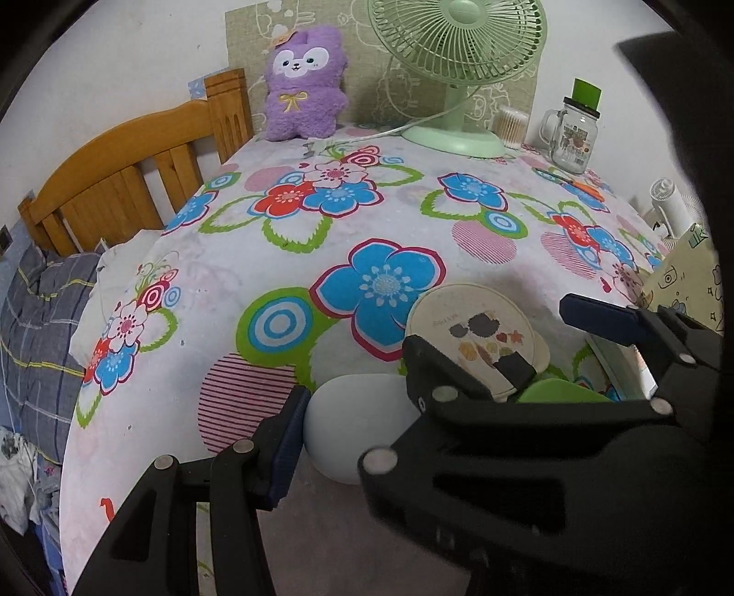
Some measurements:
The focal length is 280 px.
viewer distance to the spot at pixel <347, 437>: 9.4 centimetres
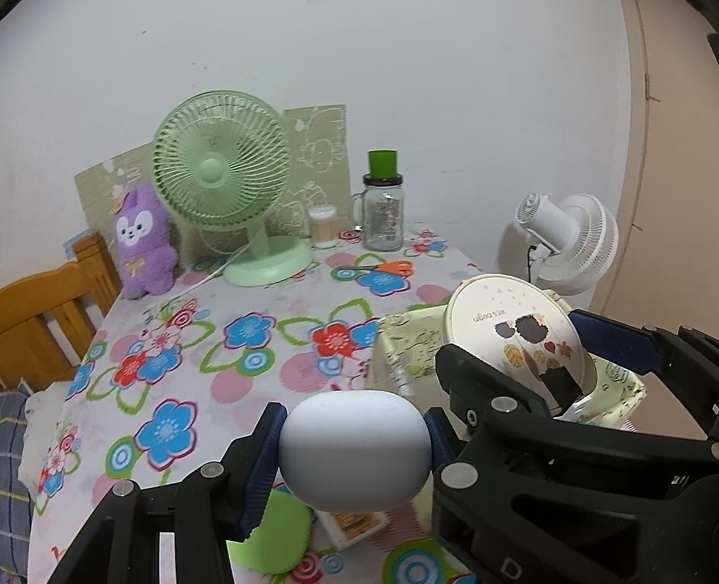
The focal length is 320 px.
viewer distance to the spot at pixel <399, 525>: 19.3 centimetres
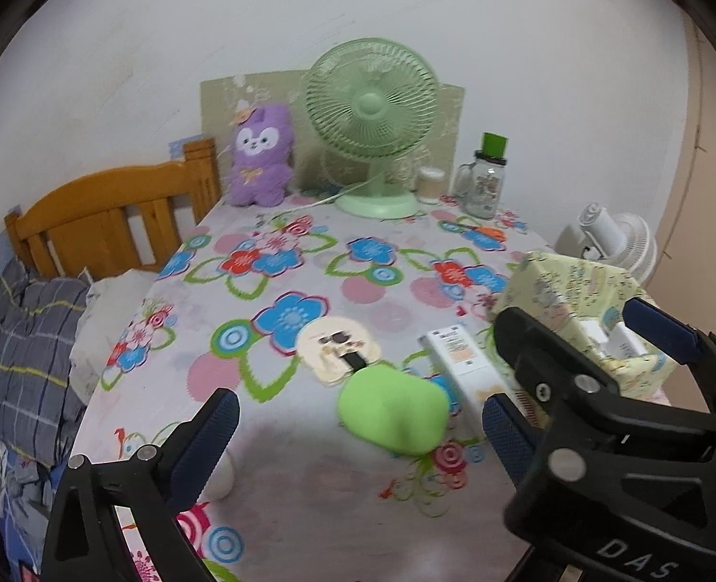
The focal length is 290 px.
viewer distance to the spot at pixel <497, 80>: 51.4 centimetres
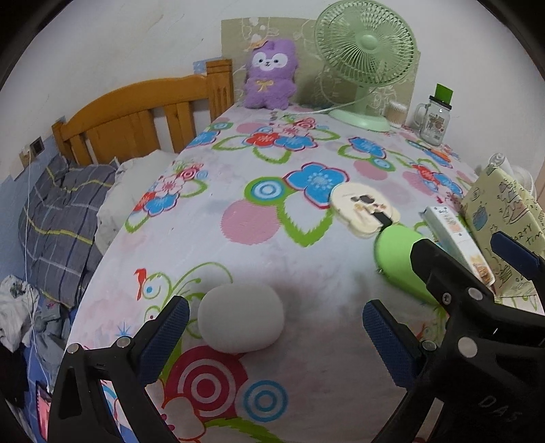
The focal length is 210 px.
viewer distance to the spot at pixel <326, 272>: 16.3 centimetres
